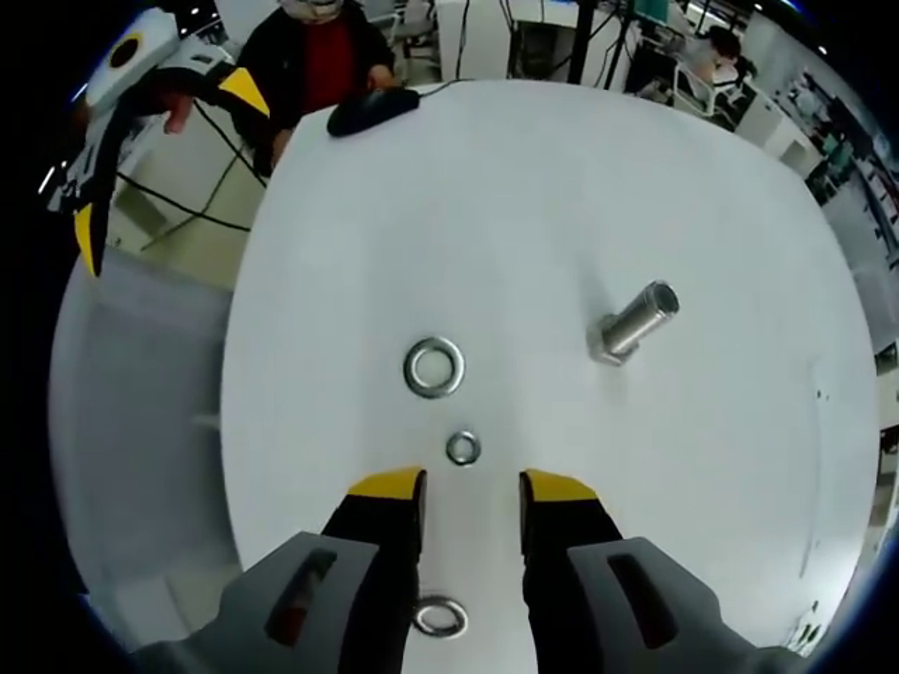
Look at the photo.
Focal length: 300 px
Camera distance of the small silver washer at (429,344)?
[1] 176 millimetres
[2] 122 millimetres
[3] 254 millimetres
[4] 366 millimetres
[1]
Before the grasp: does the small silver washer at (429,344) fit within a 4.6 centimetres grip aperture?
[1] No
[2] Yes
[2]
